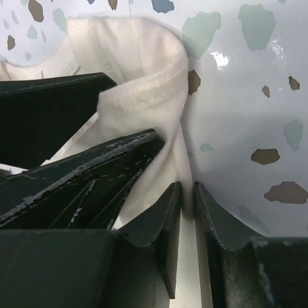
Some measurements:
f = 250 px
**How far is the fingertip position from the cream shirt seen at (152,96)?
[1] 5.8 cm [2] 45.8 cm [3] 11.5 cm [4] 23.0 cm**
[1]

